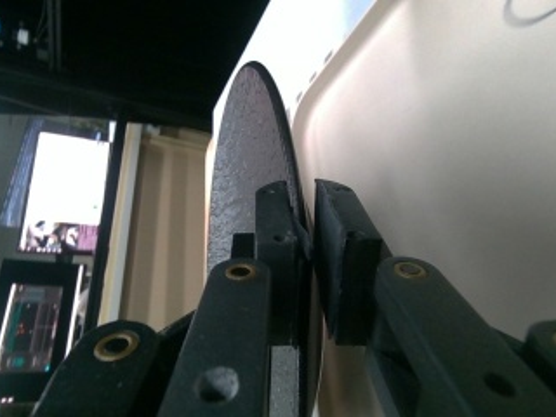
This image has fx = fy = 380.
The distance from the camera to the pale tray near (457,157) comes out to 0.174 metres.
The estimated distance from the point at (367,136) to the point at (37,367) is 1.755 metres.
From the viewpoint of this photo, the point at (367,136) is 0.234 metres away.
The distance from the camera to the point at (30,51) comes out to 1.152 metres.
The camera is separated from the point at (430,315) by 0.063 metres.
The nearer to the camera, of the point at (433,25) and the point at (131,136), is the point at (433,25).
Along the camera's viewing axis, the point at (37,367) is 1.476 metres out.
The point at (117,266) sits 1.543 metres from the camera.
